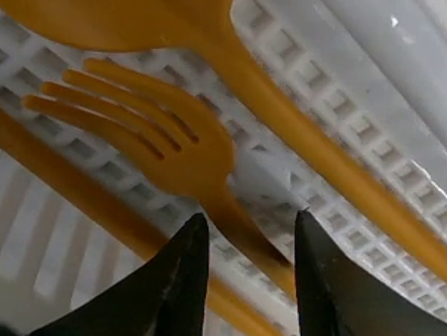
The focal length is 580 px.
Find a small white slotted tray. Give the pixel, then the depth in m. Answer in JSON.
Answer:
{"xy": [399, 16], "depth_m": 0.114}

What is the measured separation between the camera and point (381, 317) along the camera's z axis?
0.080 m

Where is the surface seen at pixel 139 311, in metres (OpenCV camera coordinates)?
(-0.012, 0.021, 0.085)

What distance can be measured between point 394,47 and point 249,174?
4.5cm

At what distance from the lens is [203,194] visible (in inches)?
5.44

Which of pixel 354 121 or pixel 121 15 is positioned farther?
pixel 354 121

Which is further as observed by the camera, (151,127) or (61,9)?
(151,127)

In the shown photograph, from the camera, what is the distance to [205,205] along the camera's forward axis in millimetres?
140

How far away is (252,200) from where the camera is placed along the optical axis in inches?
5.74

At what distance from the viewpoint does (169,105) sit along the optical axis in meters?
0.122

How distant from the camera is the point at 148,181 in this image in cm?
13.6

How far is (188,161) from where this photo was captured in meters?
0.132

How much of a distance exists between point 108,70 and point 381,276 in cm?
9.8

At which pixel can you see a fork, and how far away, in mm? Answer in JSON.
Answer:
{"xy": [139, 127], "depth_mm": 125}

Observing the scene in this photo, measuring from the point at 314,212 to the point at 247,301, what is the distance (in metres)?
0.040

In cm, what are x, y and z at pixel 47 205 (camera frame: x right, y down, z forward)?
(-3.9, 0.8, 13.1)

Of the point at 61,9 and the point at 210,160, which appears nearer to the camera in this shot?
the point at 61,9

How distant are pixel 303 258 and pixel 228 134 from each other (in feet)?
0.109

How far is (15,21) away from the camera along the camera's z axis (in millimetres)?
107
